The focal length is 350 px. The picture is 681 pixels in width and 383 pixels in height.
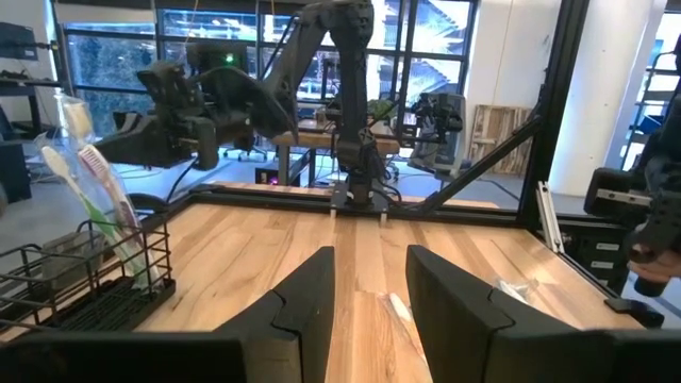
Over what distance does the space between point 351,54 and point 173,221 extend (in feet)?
1.479

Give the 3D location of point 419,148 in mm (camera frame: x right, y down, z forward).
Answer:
(513, -309, 2299)

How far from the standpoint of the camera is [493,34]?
4.067 m

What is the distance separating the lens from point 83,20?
393.3 cm

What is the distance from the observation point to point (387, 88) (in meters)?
4.073

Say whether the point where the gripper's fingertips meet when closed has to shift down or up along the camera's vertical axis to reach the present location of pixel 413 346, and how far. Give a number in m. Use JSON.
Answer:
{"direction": "down", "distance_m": 0.143}

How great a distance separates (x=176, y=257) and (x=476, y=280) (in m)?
0.521

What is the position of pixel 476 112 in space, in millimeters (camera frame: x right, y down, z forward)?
(1671, -1034, 4303)

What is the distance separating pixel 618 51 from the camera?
3263 mm

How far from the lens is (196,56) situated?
42.4 centimetres

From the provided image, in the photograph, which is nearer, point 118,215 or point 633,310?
point 118,215

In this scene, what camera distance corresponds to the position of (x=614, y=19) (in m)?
3.221

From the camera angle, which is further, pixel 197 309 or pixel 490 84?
pixel 490 84

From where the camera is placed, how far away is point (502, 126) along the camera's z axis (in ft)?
14.185

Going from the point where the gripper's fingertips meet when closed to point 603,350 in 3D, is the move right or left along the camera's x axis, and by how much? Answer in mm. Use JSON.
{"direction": "right", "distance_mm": 18}

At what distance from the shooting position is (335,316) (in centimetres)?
40.8

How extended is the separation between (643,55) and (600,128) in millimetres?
874

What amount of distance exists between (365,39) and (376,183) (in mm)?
292

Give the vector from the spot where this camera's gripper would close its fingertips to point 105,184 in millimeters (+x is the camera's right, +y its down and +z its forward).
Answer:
(-255, -30, 243)

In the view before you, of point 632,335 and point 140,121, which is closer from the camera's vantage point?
point 632,335

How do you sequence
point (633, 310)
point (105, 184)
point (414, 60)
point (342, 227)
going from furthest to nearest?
point (414, 60)
point (342, 227)
point (633, 310)
point (105, 184)

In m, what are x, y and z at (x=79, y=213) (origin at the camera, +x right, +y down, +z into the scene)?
(-2.072, 0.146, 2.684)

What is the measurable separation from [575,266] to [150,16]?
4783mm

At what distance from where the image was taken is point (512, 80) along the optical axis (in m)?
4.182

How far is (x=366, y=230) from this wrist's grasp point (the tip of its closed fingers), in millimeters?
568

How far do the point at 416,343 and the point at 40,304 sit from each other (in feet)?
1.218

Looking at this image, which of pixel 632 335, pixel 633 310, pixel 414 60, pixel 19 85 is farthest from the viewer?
pixel 414 60
